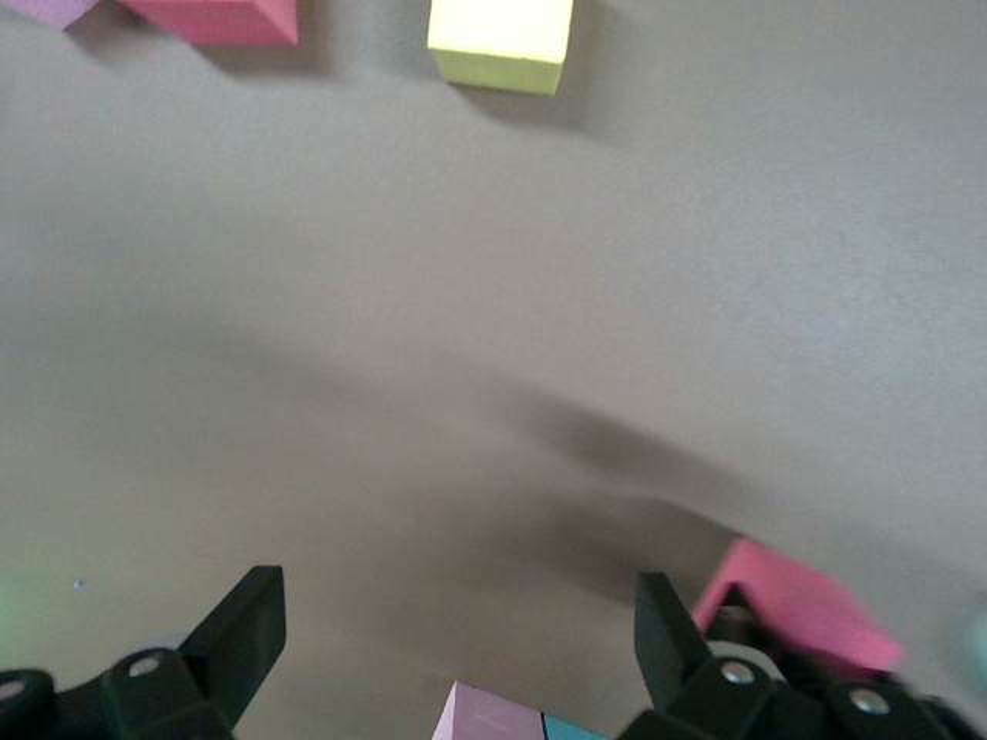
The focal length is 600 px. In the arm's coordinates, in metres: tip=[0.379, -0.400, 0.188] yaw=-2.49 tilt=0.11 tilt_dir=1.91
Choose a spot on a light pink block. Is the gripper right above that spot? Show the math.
Light pink block: pixel (489, 714)
Going straight down, the gripper lands at: (491, 419)
Gap right in the image ≈ -0.004 m
Gap up in the image ≈ -0.193 m
Image right, in the arm's axes = (cos(yaw), sin(yaw)) = (cos(-2.49), sin(-2.49)) = (-0.795, -0.606)
Image up, in the arm's axes = (-sin(yaw), cos(yaw)) = (0.606, -0.795)
Move = gap right × image right + gap up × image up = -0.004 × (-0.795, -0.606) + (-0.193) × (0.606, -0.795) = (-0.114, 0.156) m
New position = tip + move = (0.379, -0.400) + (-0.114, 0.156) = (0.265, -0.244) m
Distance to move = √((-0.114)² + 0.156²) = 0.193 m
Lined up (within 0.02 m)? 0.193 ≥ 0.02, so no
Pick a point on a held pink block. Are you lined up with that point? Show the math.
Held pink block: pixel (794, 609)
Going straight down, the gripper lands at: (491, 419)
Gap right in the image ≈ 0.120 m
Gap up in the image ≈ -0.039 m
Image right, in the arm's axes = (cos(yaw), sin(yaw)) = (cos(-2.49), sin(-2.49)) = (-0.795, -0.606)
Image up, in the arm's axes = (-sin(yaw), cos(yaw)) = (0.606, -0.795)
Move = gap right × image right + gap up × image up = 0.120 × (-0.795, -0.606) + (-0.039) × (0.606, -0.795) = (-0.119, -0.042) m
New position = tip + move = (0.379, -0.400) + (-0.119, -0.042) = (0.260, -0.442) m
Distance to move = √((-0.119)² + (-0.042)²) = 0.126 m
Lined up (within 0.02 m)? 0.126 ≥ 0.02, so no
